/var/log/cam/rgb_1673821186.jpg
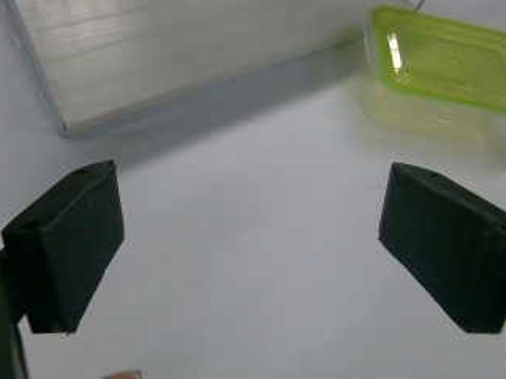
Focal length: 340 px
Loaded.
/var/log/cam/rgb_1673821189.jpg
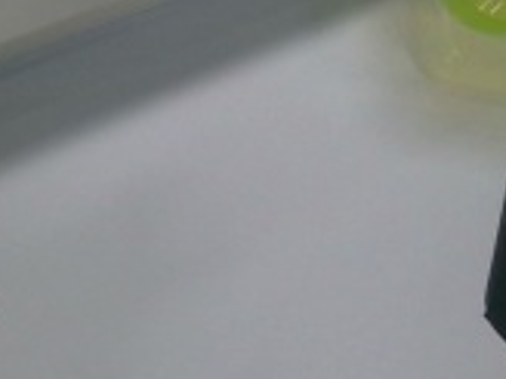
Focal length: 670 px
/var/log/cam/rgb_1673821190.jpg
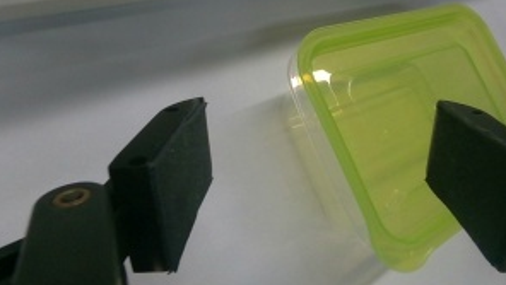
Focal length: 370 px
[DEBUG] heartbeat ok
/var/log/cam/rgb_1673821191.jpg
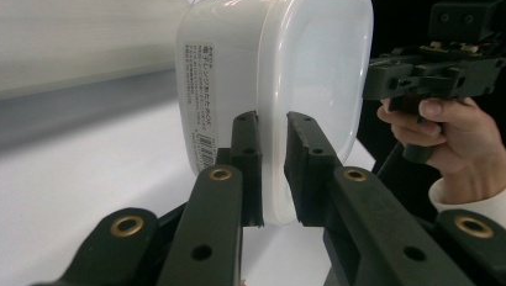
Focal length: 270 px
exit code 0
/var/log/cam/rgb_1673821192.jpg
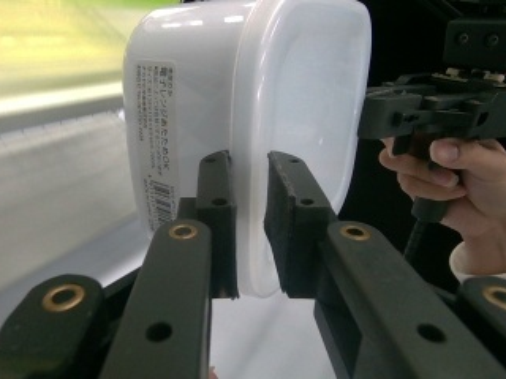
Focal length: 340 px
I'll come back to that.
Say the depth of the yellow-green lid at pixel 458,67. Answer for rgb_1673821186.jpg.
30.1cm
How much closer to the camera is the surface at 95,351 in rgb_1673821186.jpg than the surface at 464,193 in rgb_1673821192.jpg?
8.4cm
